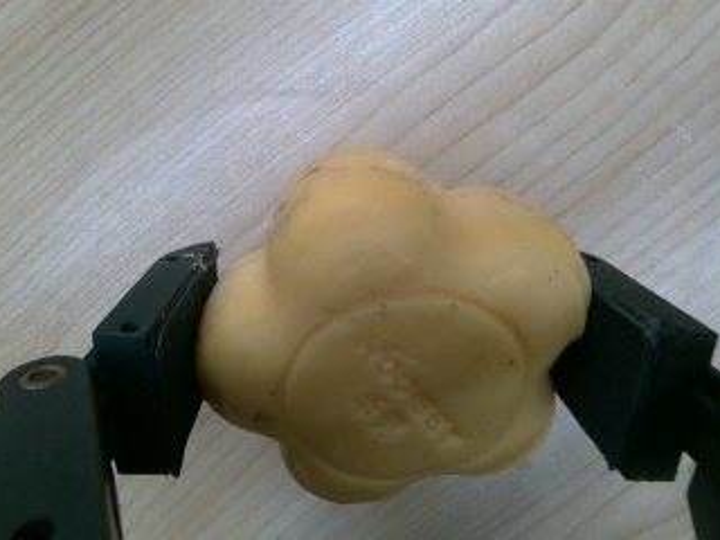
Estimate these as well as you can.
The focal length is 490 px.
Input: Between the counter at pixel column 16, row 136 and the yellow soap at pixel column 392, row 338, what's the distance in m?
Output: approximately 0.11 m
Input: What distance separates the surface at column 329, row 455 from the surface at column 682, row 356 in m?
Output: approximately 0.05 m
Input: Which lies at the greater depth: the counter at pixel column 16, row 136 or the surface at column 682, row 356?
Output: the counter at pixel column 16, row 136
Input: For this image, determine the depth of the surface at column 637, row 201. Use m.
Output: approximately 0.13 m
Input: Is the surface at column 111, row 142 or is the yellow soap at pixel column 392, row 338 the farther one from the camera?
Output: the surface at column 111, row 142
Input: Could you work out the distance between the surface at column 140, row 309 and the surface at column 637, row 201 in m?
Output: approximately 0.12 m
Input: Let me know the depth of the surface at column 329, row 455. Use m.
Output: approximately 0.07 m
